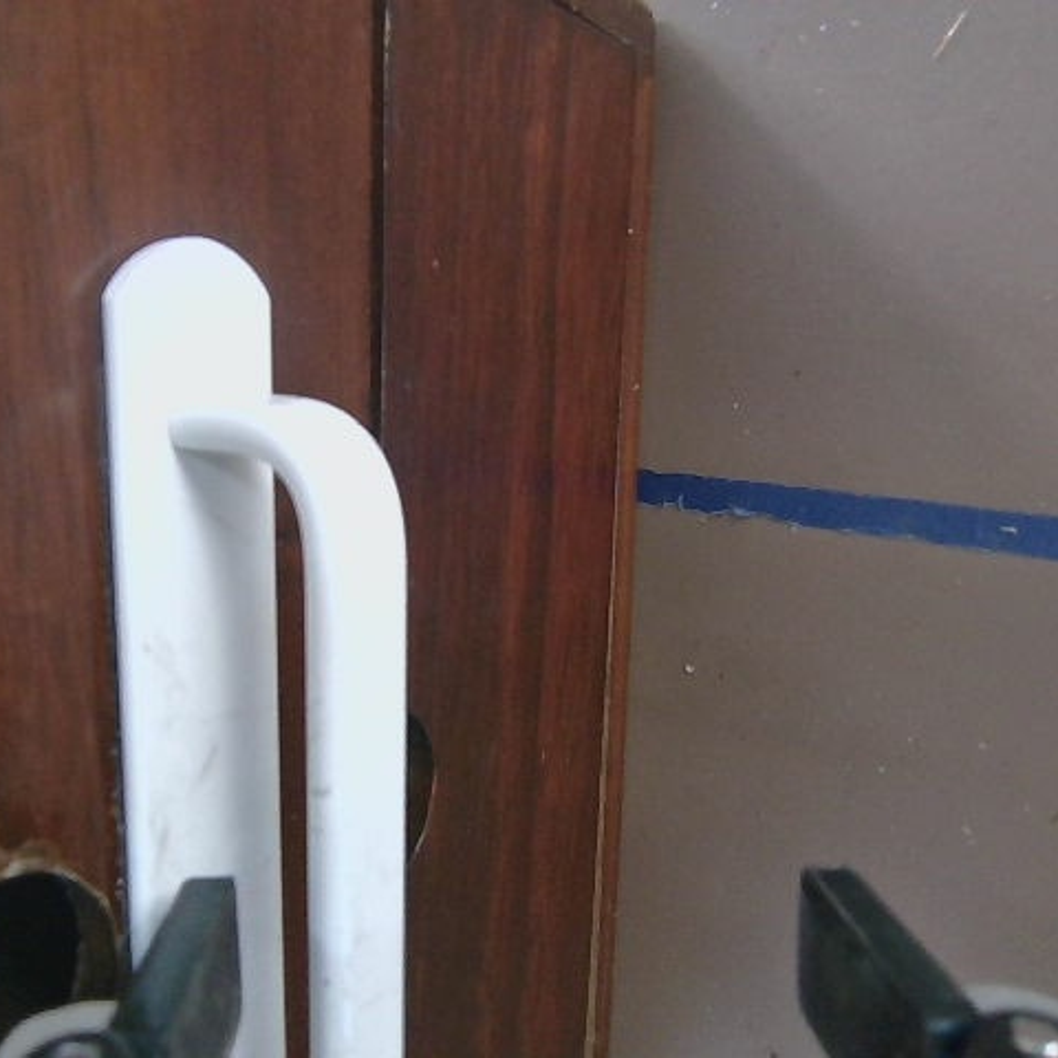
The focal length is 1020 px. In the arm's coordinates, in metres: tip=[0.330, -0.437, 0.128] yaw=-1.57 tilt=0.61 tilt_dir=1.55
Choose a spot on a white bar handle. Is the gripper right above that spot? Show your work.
White bar handle: at (344, 730)
Where the gripper would land: (512, 901)
Offset right in the image ≈ -0.003 m
Offset up in the image ≈ 0.036 m
Image right, in the arm's axes = (cos(yaw), sin(yaw)) = (cos(-1.57), sin(-1.57)) = (0.001, -1.000)
Image up, in the arm's axes = (-sin(yaw), cos(yaw)) = (1.000, 0.001)
Move = offset right × image right + offset up × image up = -0.003 × (0.001, -1.000) + 0.036 × (1.000, 0.001) = (0.036, 0.003) m
Goal = tip + move = (0.330, -0.437) + (0.036, 0.003) = (0.366, -0.434) m
Distance to move = √(0.036² + 0.003²) = 0.036 m
Lined up (within 0.02 m)? 0.036 ≥ 0.02, so no
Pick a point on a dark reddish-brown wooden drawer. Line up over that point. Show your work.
Dark reddish-brown wooden drawer: at (497, 439)
Where the gripper would land: (512, 901)
Offset right in the image ≈ -0.034 m
Offset up in the image ≈ 0.072 m
Image right, in the arm's axes = (cos(yaw), sin(yaw)) = (cos(-1.57), sin(-1.57)) = (0.001, -1.000)
Image up, in the arm's axes = (-sin(yaw), cos(yaw)) = (1.000, 0.001)
Move = offset right × image right + offset up × image up = -0.034 × (0.001, -1.000) + 0.072 × (1.000, 0.001) = (0.072, 0.034) m
Goal = tip + move = (0.330, -0.437) + (0.072, 0.034) = (0.402, -0.403) m
Distance to move = √(0.072² + 0.034²) = 0.080 m
Lined up before moving (within 0.02 m)? 0.080 ≥ 0.02, so no
